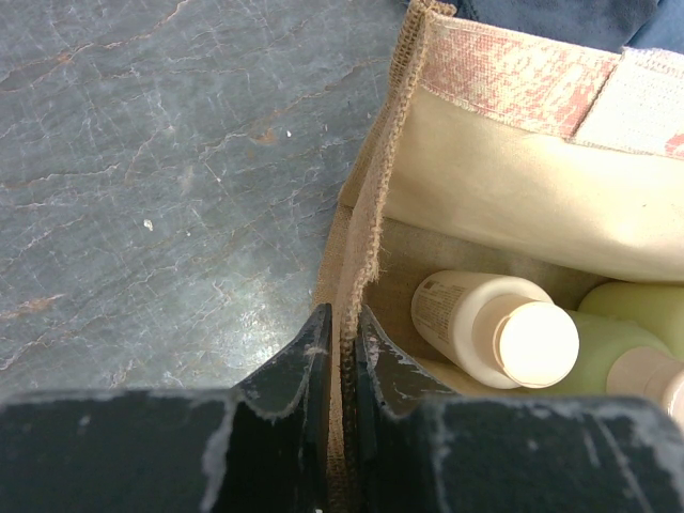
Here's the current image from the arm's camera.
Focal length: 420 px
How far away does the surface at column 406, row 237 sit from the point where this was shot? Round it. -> 36cm
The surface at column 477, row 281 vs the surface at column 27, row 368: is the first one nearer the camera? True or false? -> true
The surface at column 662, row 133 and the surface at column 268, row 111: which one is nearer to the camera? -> the surface at column 662, row 133
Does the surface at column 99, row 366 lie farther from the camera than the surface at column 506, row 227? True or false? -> true
